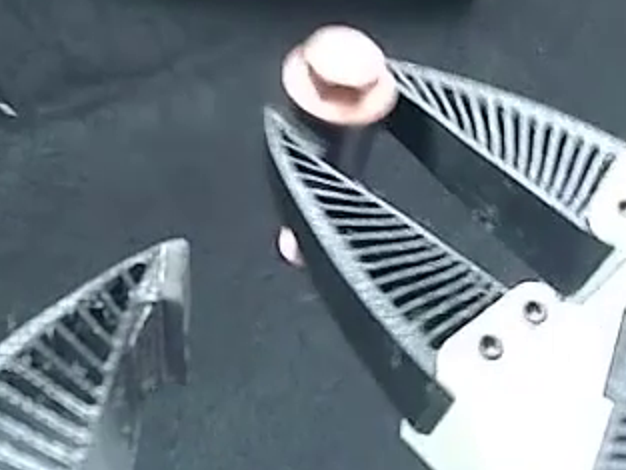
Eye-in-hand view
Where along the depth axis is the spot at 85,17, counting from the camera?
about 0.289 meters
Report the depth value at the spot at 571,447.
about 0.143 meters
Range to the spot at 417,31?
about 0.337 meters
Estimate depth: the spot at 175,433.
about 0.268 meters
